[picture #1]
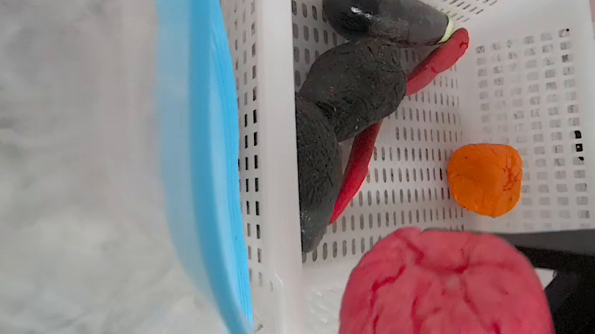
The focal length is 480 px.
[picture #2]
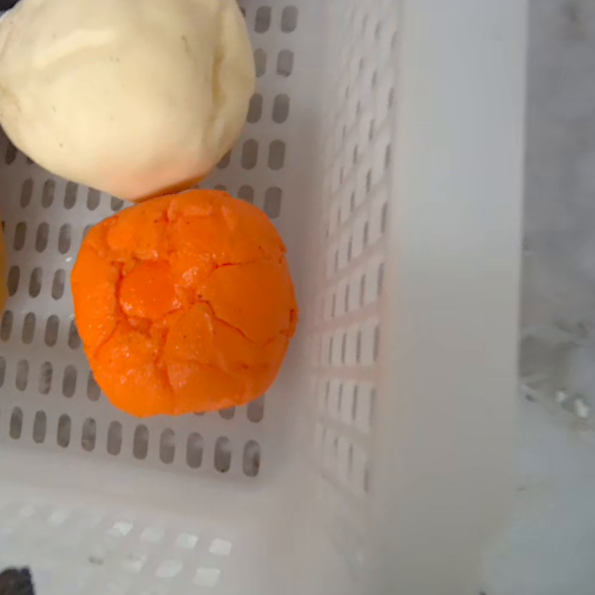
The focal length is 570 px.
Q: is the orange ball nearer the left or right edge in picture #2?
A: Left.
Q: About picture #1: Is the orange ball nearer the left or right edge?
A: Right.
